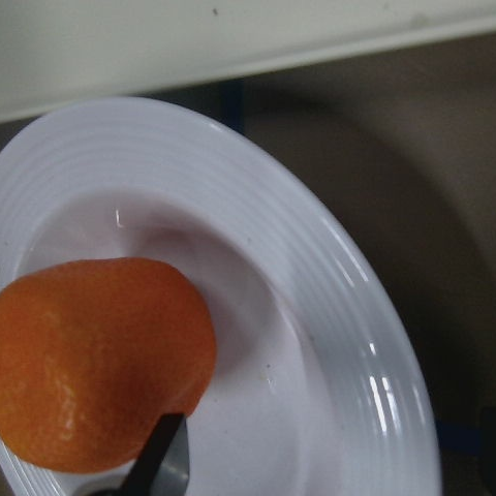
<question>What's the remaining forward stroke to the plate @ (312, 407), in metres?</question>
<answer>0.007 metres</answer>
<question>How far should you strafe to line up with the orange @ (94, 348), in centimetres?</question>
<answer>6.9 centimetres to the left</answer>
